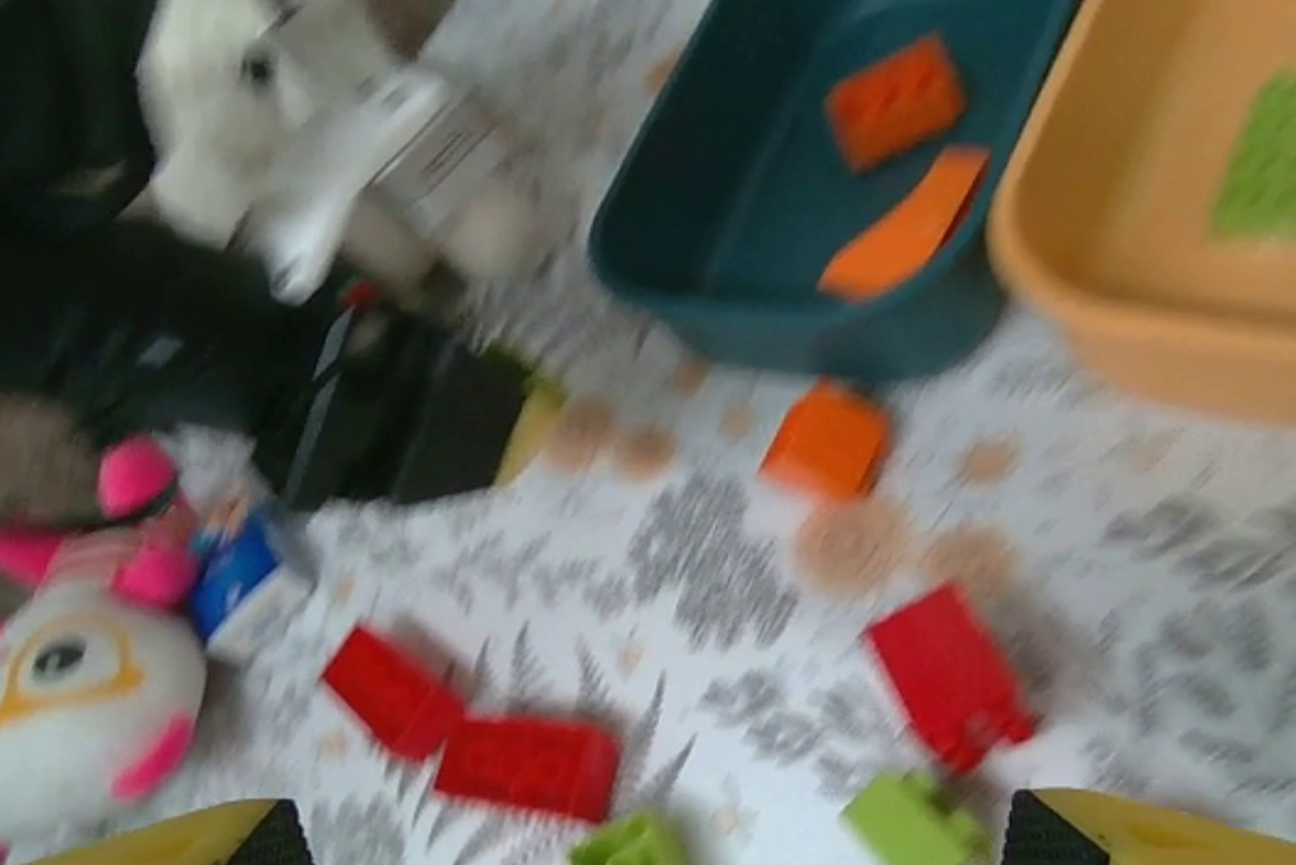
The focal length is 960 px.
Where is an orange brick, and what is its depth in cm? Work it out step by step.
Location: (897, 101)
Edges: (835, 133), (956, 73)
Apparent size = sqrt((956 - 835)**2 + (133 - 73)**2) = 135 px
True size ~ 5.3 cm
Depth = focal length * true size / apparent size = 960 * 5.3 / 135 = 37.7 cm
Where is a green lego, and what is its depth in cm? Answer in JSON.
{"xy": [1294, 145], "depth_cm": 31.1}
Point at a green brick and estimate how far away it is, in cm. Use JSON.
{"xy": [929, 841], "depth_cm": 24.8}
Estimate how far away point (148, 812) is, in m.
0.439
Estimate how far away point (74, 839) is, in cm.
45.9
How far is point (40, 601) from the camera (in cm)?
45.5
